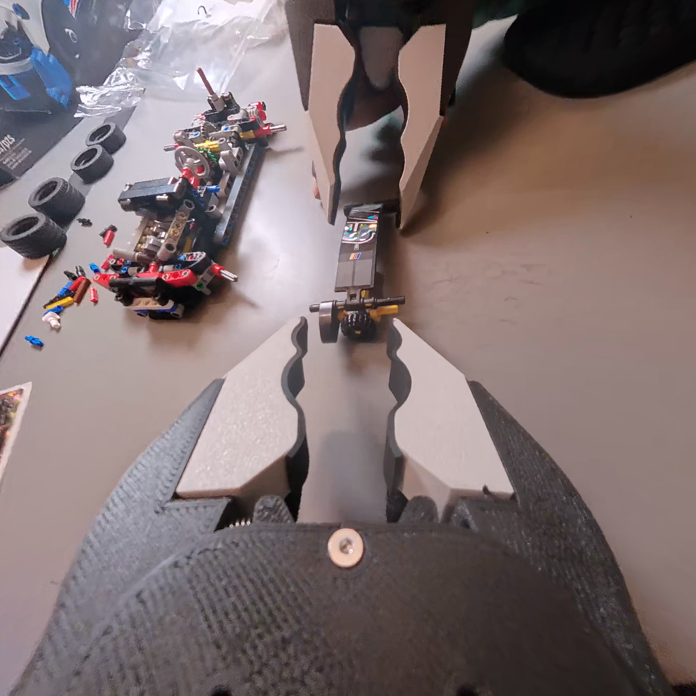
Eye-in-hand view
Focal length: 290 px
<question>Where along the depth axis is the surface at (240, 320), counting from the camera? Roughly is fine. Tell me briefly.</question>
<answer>210 mm, roughly.</answer>
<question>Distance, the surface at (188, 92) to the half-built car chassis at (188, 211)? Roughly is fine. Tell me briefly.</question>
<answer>About 283 mm.</answer>
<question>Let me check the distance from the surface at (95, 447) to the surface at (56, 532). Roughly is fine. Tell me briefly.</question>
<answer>Best guess: 49 mm.</answer>
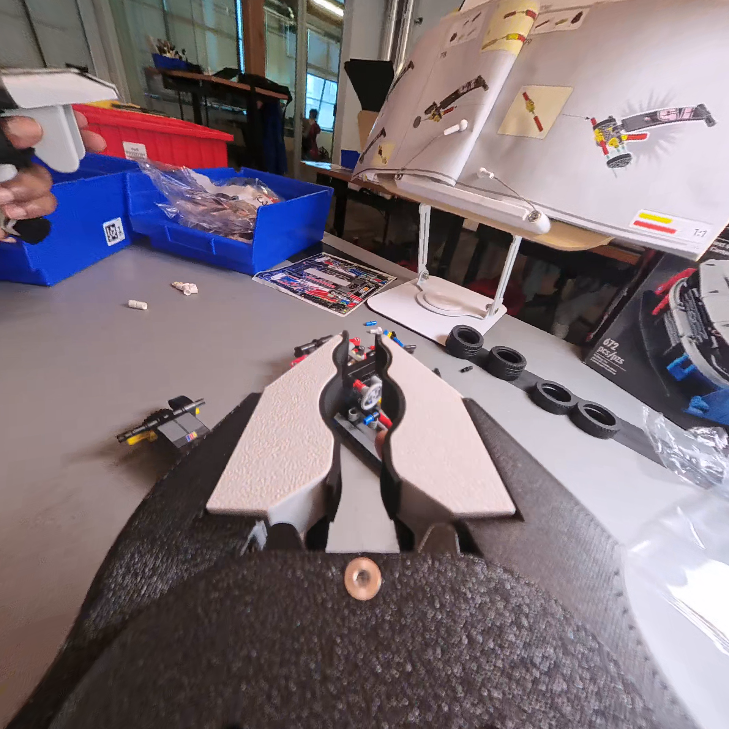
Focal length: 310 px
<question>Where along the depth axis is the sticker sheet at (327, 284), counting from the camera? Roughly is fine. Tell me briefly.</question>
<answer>493 mm, roughly.</answer>
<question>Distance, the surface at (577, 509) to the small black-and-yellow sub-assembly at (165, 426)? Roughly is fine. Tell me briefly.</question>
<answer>About 225 mm.</answer>
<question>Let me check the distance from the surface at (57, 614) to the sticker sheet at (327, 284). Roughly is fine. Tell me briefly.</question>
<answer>Best guess: 436 mm.</answer>
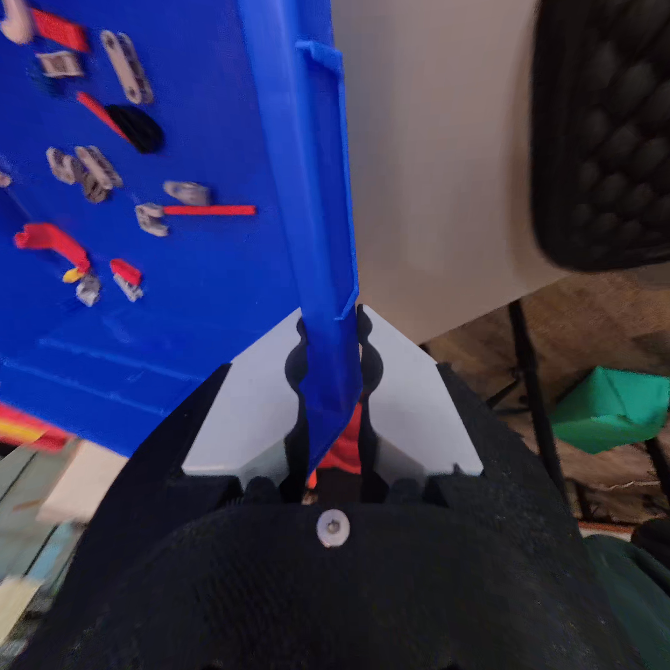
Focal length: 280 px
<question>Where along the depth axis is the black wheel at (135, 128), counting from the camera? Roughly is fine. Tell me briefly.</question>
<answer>154 mm, roughly.</answer>
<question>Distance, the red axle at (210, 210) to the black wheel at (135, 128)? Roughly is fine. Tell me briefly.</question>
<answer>About 52 mm.</answer>
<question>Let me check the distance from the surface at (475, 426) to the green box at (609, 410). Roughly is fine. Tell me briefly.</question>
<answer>Best guess: 1755 mm.</answer>
